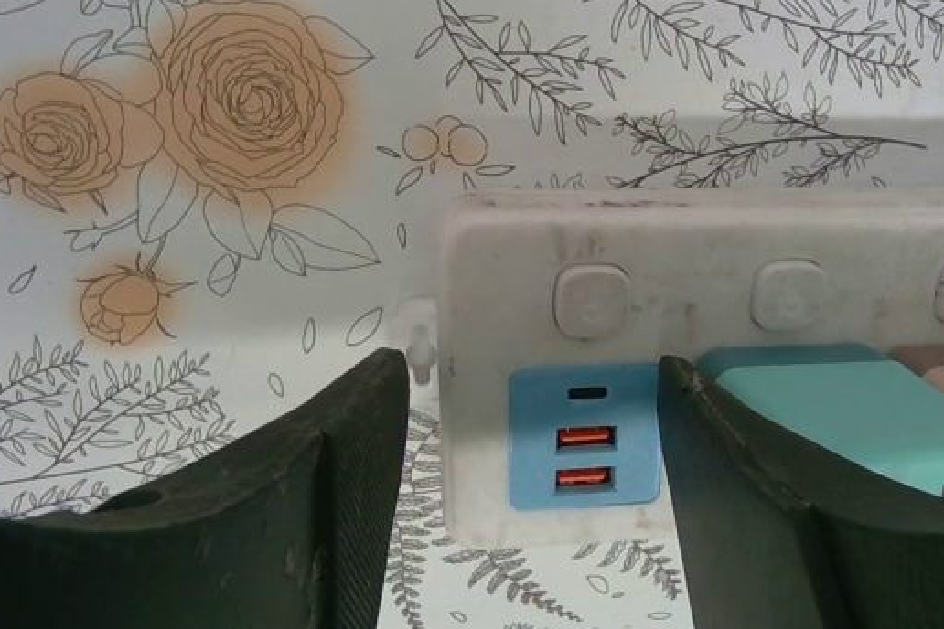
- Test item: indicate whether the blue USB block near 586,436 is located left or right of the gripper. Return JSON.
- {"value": "right"}
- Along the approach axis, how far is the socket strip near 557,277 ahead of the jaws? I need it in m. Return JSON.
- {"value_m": 0.011}
